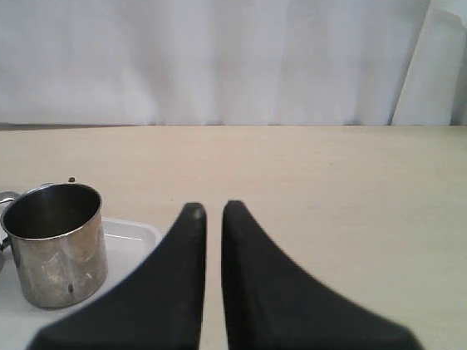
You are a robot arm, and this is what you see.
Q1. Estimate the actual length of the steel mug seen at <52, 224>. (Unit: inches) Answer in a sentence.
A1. It measures roughly 4.4 inches.

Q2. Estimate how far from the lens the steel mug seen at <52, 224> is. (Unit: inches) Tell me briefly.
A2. Approximately 16.1 inches.

